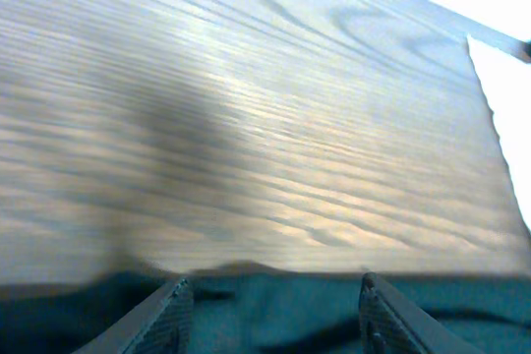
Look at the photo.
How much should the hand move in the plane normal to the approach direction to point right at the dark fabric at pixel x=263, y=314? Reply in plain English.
The in-plane displacement from the gripper axis to the dark fabric at pixel x=263, y=314 amounts to 0.3 cm to the left and 10.0 cm down.
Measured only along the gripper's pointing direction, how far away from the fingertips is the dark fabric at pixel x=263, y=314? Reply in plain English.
Ignoring sideways offset, the dark fabric at pixel x=263, y=314 is ahead of the fingertips along the approach axis by 7.7 cm.
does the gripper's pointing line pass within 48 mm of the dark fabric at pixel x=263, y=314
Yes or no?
No.
